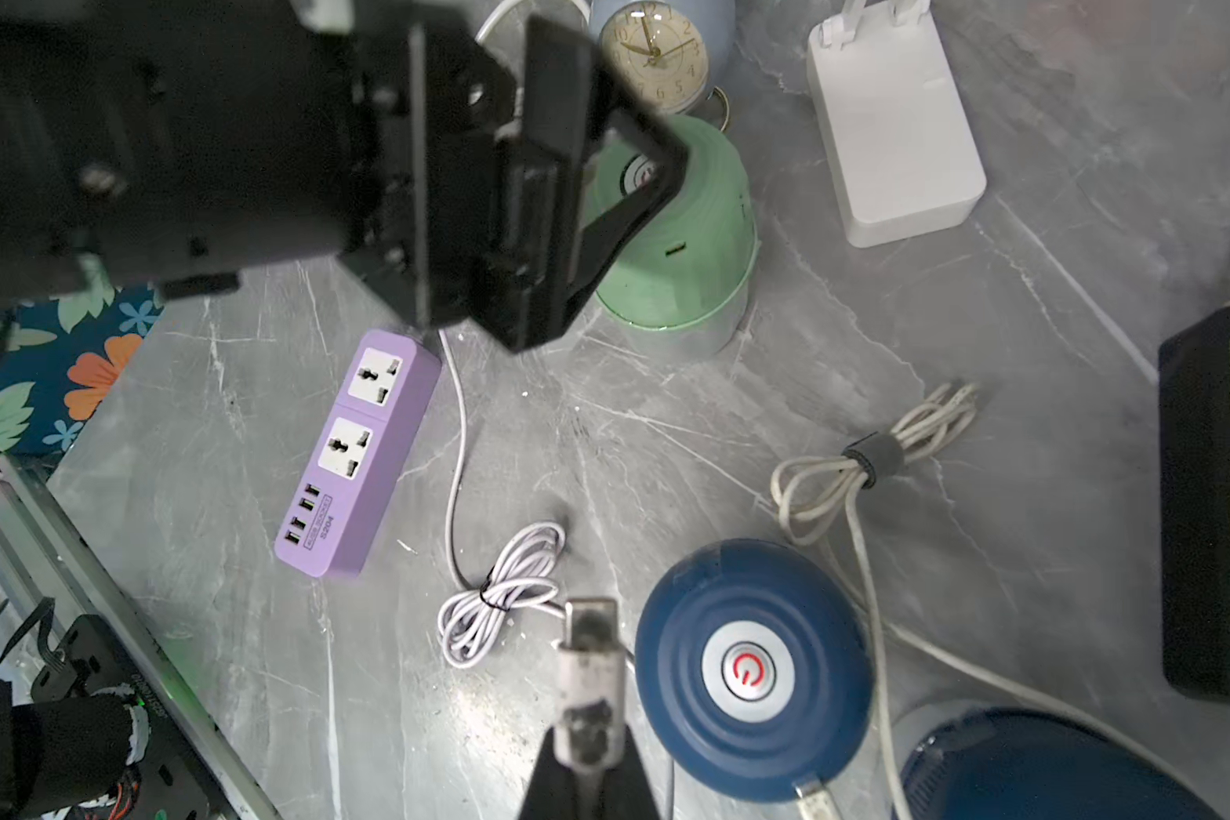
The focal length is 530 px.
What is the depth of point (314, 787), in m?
0.334
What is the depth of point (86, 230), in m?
0.094
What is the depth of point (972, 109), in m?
0.314
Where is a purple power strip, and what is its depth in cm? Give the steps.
Location: (337, 509)
Edge pixels: (319, 439), (399, 474)
Size in the image = √((399 - 319)² + (474 - 439)²) = 87 px
Real size ≈ 5.9 cm
Depth = focal length · real size / size in the image = 530 · 5.9 / 87 = 35.9 cm
